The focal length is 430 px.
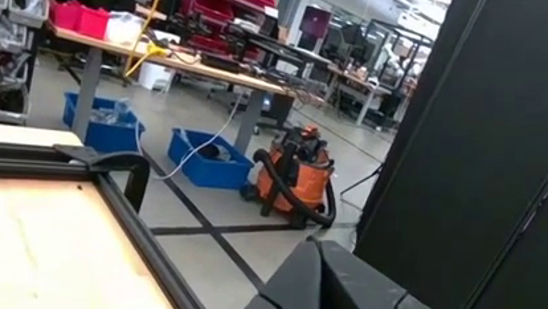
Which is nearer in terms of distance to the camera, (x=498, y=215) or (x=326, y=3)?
(x=498, y=215)

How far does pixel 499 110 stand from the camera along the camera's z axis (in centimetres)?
199.1

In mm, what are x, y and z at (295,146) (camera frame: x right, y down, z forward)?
(138, -46, 2708)

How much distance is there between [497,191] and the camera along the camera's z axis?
1.90m

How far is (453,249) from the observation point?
2.02m

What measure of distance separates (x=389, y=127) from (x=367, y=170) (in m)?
1.46

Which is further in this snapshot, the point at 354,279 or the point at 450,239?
the point at 450,239

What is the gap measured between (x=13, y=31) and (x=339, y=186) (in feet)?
8.13

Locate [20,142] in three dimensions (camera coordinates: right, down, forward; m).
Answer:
(-0.384, -0.018, 0.643)

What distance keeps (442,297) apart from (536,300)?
0.45 meters

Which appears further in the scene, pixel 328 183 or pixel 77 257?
pixel 328 183

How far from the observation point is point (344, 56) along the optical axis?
495.7 cm

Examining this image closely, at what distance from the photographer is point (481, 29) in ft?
7.28

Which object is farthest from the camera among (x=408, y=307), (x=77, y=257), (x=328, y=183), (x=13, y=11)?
(x=328, y=183)

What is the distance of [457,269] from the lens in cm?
197.7

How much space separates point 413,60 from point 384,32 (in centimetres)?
46.0

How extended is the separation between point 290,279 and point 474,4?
2599mm

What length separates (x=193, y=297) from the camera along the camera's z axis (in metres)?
0.45

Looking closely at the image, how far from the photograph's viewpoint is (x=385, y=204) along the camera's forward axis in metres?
2.56

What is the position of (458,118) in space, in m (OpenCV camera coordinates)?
(0.955, -0.182, 2.214)

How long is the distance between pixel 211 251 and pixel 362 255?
40.07 inches

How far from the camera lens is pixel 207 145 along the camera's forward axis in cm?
302.6

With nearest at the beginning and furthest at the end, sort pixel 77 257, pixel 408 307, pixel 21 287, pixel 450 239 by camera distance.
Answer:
pixel 408 307 → pixel 21 287 → pixel 77 257 → pixel 450 239
